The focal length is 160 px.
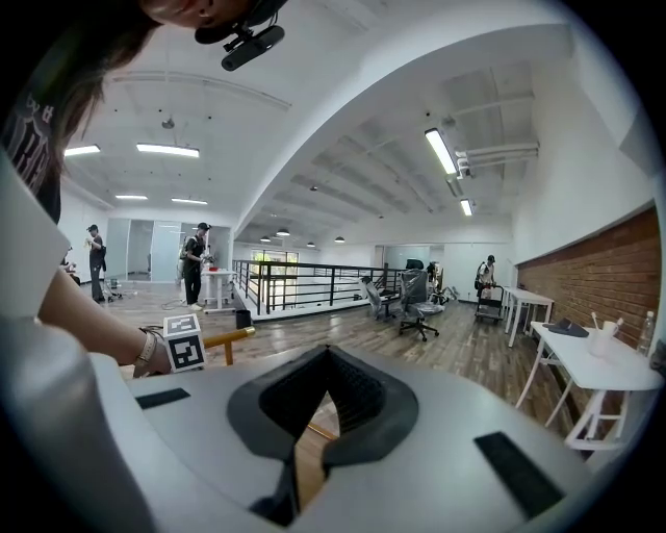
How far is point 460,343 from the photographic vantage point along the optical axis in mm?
1768

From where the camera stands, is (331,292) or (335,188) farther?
(335,188)

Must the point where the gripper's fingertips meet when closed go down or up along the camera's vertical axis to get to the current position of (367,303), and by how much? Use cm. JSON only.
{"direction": "down", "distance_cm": 83.8}

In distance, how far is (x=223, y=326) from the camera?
202.7 centimetres

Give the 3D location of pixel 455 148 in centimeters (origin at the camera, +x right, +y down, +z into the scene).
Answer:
(197.6, -190.6, 169.3)

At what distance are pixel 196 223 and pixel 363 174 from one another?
19.467 feet

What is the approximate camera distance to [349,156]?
2997 mm

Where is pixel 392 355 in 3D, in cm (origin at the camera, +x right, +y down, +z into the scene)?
(74.2, 99.9, 162.7)

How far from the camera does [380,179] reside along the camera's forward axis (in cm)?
394.4

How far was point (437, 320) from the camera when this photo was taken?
2.79 meters

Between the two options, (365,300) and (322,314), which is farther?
(365,300)

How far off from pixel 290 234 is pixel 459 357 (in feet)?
18.18

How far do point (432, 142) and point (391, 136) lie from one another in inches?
36.08

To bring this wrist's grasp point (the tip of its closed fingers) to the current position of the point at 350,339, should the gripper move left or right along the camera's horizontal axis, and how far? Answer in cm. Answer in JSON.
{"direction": "right", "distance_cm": 29.4}

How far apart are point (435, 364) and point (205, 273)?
3553mm

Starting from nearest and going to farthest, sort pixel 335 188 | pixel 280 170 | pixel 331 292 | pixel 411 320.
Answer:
pixel 280 170 < pixel 411 320 < pixel 331 292 < pixel 335 188

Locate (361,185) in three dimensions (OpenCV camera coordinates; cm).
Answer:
(93.4, -241.7, 415.5)

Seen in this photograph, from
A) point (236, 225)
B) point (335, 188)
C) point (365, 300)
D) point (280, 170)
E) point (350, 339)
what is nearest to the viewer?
point (280, 170)

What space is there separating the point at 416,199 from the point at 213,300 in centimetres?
636.0

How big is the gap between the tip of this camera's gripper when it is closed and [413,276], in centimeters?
268.2

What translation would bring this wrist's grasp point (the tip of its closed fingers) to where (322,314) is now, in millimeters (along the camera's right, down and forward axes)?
(-132, 835, 2916)

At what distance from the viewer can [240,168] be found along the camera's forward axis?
11.472 feet

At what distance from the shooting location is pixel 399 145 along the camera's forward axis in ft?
8.05

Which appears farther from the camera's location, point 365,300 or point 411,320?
point 365,300

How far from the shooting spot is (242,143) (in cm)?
257.1

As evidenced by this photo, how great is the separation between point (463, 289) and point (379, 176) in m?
4.31

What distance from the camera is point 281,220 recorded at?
17.972 ft
